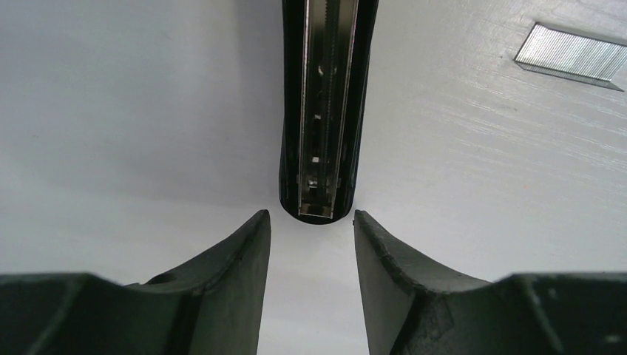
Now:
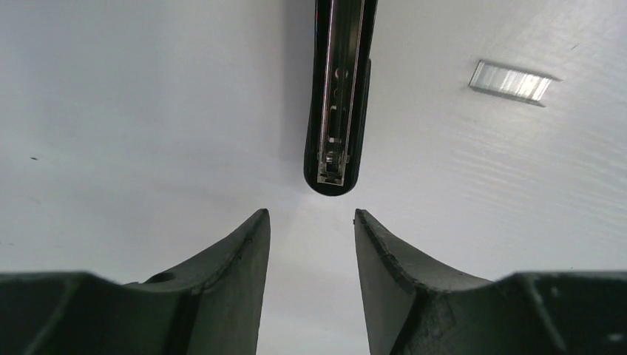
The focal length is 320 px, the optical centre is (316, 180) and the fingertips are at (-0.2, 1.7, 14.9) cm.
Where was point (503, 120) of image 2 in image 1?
[556, 107]
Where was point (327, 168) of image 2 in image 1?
[311, 193]
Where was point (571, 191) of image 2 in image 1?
[625, 193]
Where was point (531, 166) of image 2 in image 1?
[580, 165]
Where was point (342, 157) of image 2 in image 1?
[331, 180]
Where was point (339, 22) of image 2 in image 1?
out of view
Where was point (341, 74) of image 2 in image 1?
[327, 68]
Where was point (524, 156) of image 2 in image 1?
[574, 153]
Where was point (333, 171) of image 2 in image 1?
[319, 198]
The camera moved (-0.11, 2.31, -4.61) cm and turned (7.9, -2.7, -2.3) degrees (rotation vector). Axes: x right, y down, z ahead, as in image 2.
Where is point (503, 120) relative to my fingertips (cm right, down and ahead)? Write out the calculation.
Match in image 1: (556, 107)
Lens distortion: small
Without the rotation = (556, 107) rotated by (-7.9, 2.7, 2.3) degrees = (577, 161)
Disparity in x = 577 - 503 = 74 px
Pixels from centre = 577 - 316 = 261 px
Depth = (focal length × move right - pixels from centre × move ahead) / disparity = (320 × (-0.11) - 261 × (-4.61)) / 74 = (-35.2 - (-1203.21)) / 74 = 1168.01 / 74 = 15.8 cm
Right of the camera = (x - centre x) × depth / focal length = (503 - 316) × 15.8 / 320 = 9.2 cm
Down from the camera = (y - centre y) × depth / focal length = (120 - 180) × 15.8 / 320 = -3.0 cm
From the fingertips = (right, down, depth) - fingertips = (9.2, -3.0, 15.8) - (-0.2, 1.7, 14.9) = (9.4, -4.7, 0.9) cm
Between the fingers? no
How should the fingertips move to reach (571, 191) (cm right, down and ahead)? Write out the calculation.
Match in image 1: (625, 193)
Lens distortion: small
Without the rotation = (625, 193) rotated by (-7.9, 2.7, 2.3) degrees = (660, 253)
Disparity in x = 660 - 571 = 89 px
Pixels from centre = 660 - 316 = 344 px
Depth = (focal length × move right - pixels from centre × move ahead) / disparity = (320 × (-0.11) - 344 × (-4.61)) / 89 = (-35.2 - (-1585.84)) / 89 = 1550.64 / 89 = 17.4 cm
Right of the camera ≈ 14.1 cm
Down from the camera ≈ 0.6 cm
From the fingertips = (right, down, depth) - fingertips = (14.1, 0.6, 17.4) - (-0.2, 1.7, 14.9) = (14.3, -1.1, 2.5) cm
Between the fingers? no
